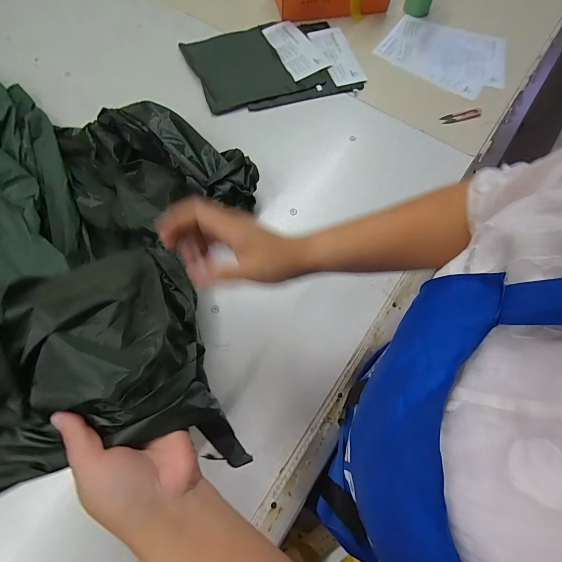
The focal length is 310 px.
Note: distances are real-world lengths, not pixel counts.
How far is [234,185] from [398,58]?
2.211 ft

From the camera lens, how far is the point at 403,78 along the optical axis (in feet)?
2.660

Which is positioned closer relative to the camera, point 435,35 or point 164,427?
point 164,427

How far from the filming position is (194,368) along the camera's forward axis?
28.8 centimetres

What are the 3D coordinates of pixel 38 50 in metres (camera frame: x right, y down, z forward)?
(-0.750, -0.711, 0.958)

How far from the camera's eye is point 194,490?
0.752ft

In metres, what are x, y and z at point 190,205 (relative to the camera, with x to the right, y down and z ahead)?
(-0.079, -0.066, 0.271)

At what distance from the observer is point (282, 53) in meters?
0.788

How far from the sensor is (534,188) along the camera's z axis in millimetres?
262

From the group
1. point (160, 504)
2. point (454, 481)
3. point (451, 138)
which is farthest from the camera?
point (451, 138)

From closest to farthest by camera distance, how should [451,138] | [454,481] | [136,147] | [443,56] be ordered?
[454,481], [136,147], [451,138], [443,56]

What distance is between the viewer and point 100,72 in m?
0.905

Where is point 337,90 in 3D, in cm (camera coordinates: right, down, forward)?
(14.0, -46.8, 76.2)

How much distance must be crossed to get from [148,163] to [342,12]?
74.1cm

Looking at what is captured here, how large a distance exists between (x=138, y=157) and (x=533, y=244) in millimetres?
633

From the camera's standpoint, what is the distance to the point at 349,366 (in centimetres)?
51.6

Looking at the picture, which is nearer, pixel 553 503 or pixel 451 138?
pixel 553 503

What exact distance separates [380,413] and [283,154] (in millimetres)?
582

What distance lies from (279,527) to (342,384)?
214 mm

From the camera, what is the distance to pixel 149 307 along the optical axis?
1.028ft

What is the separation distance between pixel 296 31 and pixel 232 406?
36.20 inches

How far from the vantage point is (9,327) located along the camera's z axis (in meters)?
0.232

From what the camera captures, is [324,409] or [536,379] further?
[324,409]
